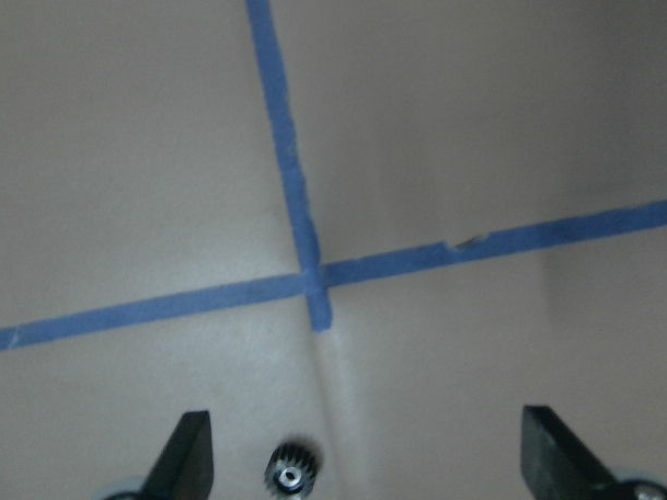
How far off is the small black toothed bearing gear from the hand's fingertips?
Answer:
8.0 cm.
